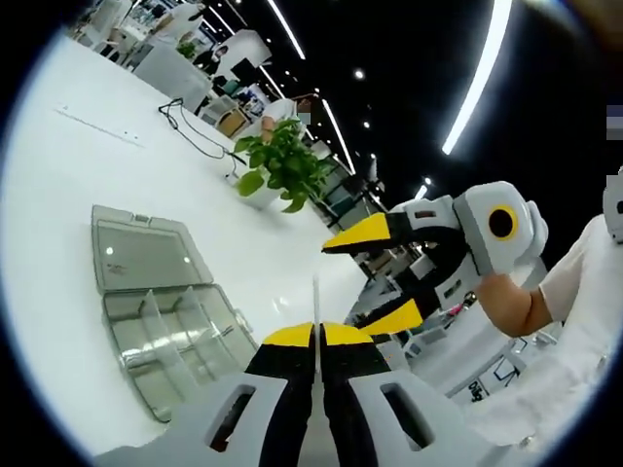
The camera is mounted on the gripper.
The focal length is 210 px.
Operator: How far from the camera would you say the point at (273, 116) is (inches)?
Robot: 51.9 in.
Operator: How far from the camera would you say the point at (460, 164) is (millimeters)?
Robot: 2723 mm.
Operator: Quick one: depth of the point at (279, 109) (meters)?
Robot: 1.338 m.
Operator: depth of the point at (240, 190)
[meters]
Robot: 0.603 m.
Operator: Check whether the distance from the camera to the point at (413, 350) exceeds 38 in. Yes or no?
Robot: Yes.
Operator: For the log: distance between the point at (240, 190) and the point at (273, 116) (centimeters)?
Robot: 102.1 cm.
